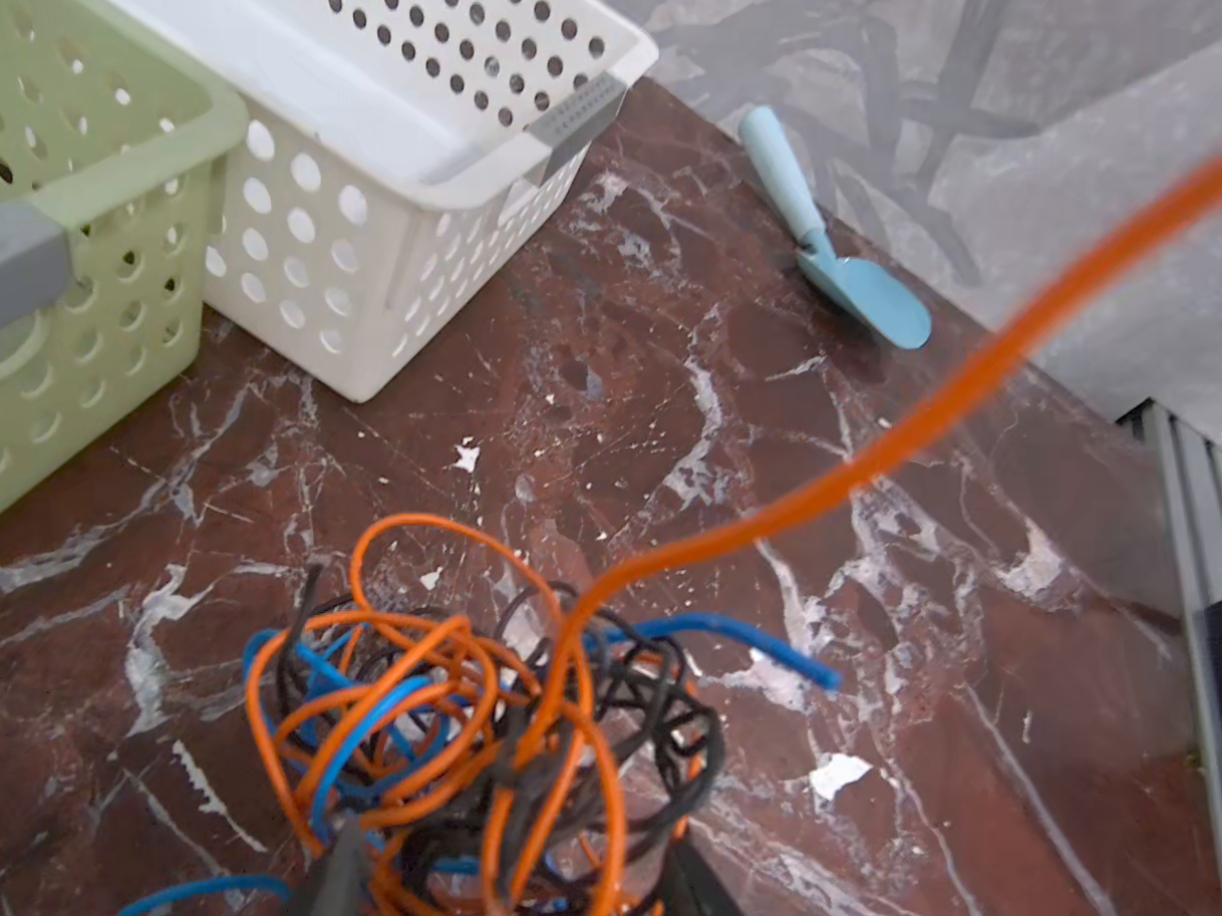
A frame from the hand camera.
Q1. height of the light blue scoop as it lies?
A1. 2.9 cm.

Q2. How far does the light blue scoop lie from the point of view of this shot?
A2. 42.0 cm.

